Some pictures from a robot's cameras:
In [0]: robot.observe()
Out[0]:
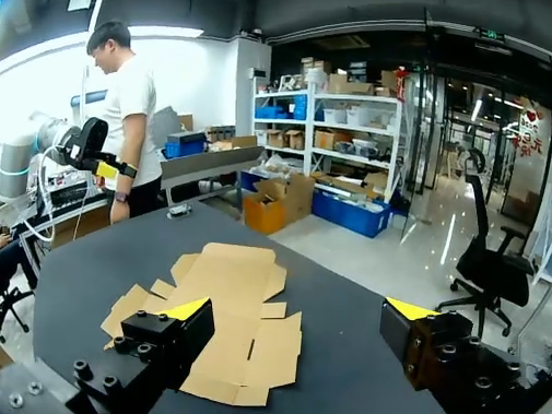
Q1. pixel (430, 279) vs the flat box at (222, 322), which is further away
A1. pixel (430, 279)

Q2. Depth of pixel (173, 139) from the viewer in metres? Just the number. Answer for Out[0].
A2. 2.2

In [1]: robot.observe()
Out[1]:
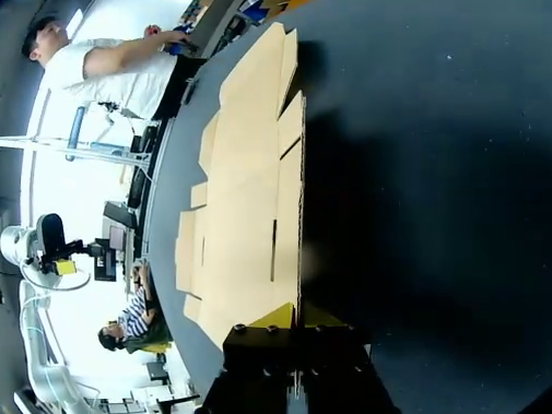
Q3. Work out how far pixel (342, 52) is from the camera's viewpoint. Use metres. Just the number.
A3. 0.2

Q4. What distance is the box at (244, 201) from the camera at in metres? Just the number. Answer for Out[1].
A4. 0.2

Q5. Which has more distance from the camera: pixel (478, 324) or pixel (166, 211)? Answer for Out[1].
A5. pixel (166, 211)

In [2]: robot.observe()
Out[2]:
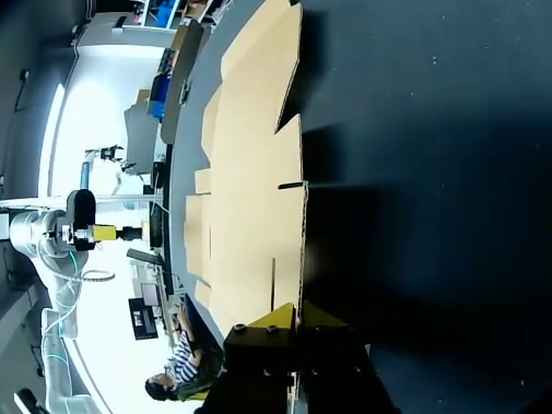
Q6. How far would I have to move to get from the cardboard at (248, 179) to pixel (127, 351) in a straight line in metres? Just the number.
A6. 3.7

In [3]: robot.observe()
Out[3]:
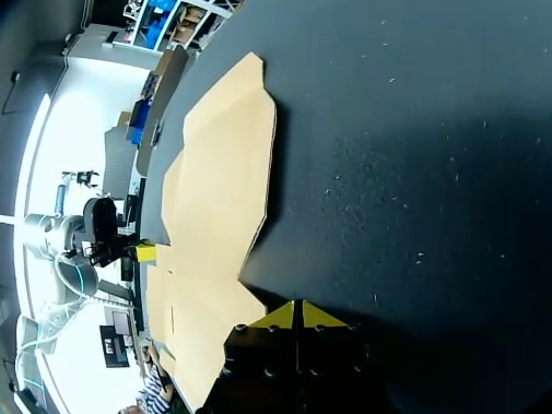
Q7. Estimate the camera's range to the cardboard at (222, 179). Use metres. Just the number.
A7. 0.2

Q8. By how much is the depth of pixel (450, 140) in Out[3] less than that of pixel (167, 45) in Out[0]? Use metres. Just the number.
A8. 2.5

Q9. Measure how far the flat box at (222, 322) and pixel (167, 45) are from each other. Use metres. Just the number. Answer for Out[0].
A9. 3.8

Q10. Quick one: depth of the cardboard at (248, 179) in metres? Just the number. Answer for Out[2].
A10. 0.2

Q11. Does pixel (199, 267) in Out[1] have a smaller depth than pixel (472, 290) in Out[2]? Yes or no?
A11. no

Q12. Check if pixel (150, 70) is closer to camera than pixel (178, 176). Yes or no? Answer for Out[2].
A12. no

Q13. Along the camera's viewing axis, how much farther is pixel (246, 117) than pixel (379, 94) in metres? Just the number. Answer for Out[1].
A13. 0.1

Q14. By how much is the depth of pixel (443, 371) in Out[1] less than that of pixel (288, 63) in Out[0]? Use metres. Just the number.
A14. 3.5

